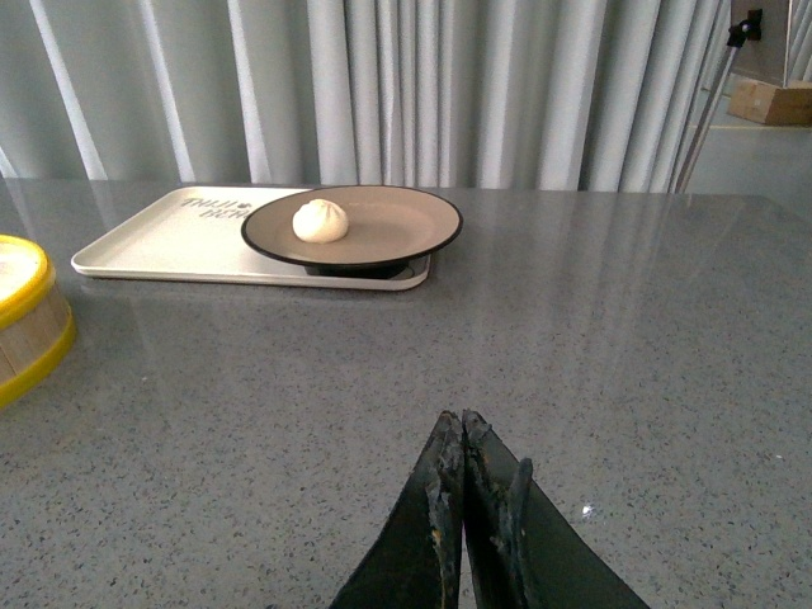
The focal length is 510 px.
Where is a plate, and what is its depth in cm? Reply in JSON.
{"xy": [399, 225], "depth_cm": 56.0}
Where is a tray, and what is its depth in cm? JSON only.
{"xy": [184, 237], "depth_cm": 59.8}
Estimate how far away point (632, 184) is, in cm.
76.5
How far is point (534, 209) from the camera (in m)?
0.690
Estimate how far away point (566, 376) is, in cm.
37.8
